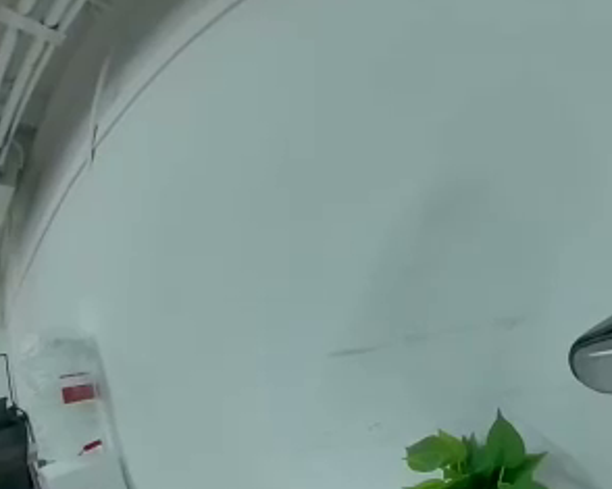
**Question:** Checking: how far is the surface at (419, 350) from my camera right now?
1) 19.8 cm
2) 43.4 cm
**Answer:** 2)

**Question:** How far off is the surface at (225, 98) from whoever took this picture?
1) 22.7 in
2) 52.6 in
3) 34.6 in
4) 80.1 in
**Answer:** 3)

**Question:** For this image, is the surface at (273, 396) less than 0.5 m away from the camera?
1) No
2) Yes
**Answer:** 1)

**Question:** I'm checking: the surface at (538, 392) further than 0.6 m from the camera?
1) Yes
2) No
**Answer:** 2)

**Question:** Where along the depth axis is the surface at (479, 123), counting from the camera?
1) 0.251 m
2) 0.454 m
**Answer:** 2)

